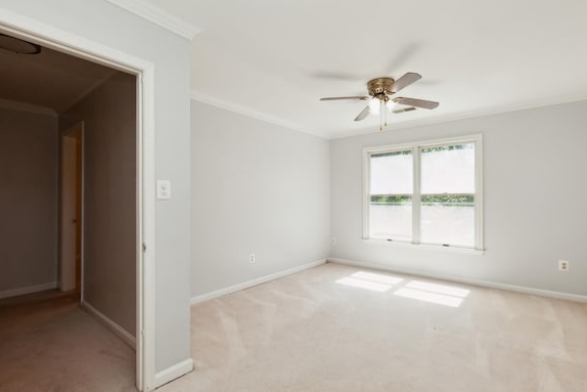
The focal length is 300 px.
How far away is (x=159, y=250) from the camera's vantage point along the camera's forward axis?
2034mm

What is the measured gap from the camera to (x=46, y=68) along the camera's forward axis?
284 cm

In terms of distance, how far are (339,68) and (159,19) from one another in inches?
61.3

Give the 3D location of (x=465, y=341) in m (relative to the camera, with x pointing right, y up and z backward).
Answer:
(1.50, -1.26, -2.60)

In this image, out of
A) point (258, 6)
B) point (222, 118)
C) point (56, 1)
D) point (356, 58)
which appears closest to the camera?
point (56, 1)

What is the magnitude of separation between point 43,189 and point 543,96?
256 inches

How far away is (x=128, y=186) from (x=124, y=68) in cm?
110

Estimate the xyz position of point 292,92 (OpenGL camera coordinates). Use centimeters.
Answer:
(0, 119, -352)

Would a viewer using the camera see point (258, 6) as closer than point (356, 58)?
Yes

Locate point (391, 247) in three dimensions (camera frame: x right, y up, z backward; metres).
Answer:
(1.62, -0.85, -4.98)

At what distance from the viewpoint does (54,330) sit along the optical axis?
2873 mm

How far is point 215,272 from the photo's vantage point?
12.4ft

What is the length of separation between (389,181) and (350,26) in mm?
3274

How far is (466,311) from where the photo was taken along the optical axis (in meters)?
3.26

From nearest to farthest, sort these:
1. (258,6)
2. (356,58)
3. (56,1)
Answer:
1. (56,1)
2. (258,6)
3. (356,58)

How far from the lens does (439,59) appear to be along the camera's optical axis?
2691mm

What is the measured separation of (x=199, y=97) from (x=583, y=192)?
4642 millimetres

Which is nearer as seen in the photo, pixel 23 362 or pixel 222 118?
pixel 23 362

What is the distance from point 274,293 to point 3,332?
104 inches

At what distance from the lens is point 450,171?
4.47 m

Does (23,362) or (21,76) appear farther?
(21,76)

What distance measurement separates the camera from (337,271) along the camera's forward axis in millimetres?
4971

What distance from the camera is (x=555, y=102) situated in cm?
364
